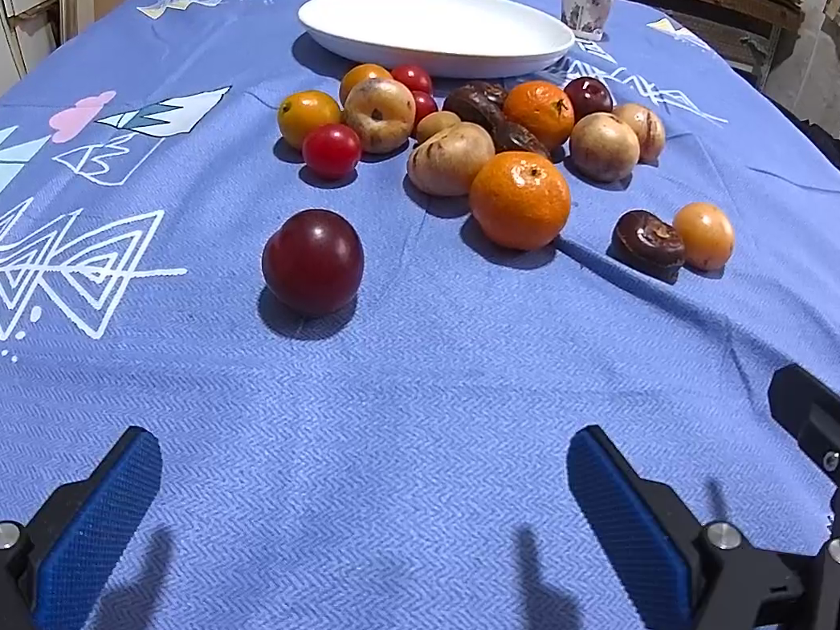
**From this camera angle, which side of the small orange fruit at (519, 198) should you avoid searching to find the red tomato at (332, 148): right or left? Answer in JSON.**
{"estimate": "right"}

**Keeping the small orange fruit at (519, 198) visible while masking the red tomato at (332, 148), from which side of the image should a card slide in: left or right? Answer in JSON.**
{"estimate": "left"}

